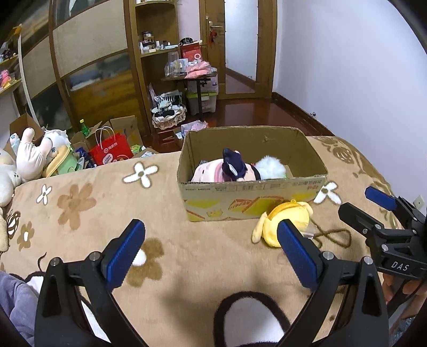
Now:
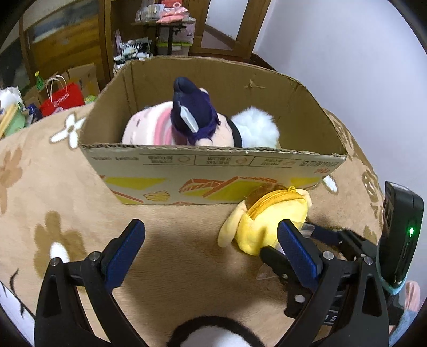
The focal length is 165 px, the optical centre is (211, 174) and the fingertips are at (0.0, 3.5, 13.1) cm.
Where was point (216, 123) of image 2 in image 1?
[245, 170]
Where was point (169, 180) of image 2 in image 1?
[223, 201]
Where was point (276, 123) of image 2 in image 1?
[283, 163]
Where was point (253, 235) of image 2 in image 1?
[272, 231]
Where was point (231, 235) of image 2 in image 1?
[259, 233]
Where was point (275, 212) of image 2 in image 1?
[283, 215]
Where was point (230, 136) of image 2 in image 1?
[253, 175]
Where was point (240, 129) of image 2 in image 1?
[260, 171]
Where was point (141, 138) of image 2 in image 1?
[206, 179]
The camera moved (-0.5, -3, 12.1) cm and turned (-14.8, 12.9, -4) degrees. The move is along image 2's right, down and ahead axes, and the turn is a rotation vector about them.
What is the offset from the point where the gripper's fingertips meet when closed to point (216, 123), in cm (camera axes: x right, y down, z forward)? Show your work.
In image 1: (245, 170)
Lens distortion: small
With the camera's turn undone = (245, 170) rotated by (14.8, -12.9, 4) degrees = (210, 128)
Parallax in x = 210 - 216 = -6 px, too small to triangulate
Depth by eye ≈ 12.1 cm
Right of the camera = (x - centre x) · depth / focal length = (216 - 211) · 12.1 / 165 = 0.4 cm
Down from the camera = (y - centre y) · depth / focal length = (123 - 174) · 12.1 / 165 = -3.7 cm
Offset = (right, down, depth) - fingertips = (0.4, -3.7, 12.1) - (0.0, 3.5, 13.1) = (0.4, -7.2, -1.0) cm
Between the fingers? no
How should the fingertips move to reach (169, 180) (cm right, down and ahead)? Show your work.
In image 1: (223, 201)
Lens distortion: small
With the camera's turn undone = (223, 201) rotated by (14.8, -12.9, 4) degrees = (185, 157)
Parallax in y = 157 - 180 = -23 px
Pixels from centre = 157 - 174 = -17 px
Depth = (focal length · move down - pixels from centre · move ahead) / parallax = (165 · (-3) - (-17) · 12.1) / (-23) = (-495 - (-205.7)) / (-23) = -289.3 / (-23) = 12.6 cm
Right of the camera = (x - centre x) · depth / focal length = (169 - 211) · 12.6 / 165 = -3.2 cm
Down from the camera = (y - centre y) · depth / focal length = (180 - 174) · 12.6 / 165 = 0.5 cm
Offset = (right, down, depth) - fingertips = (-3.2, 0.5, 12.6) - (0.0, 3.5, 13.1) = (-3.2, -3.0, -0.5) cm
Between the fingers? no
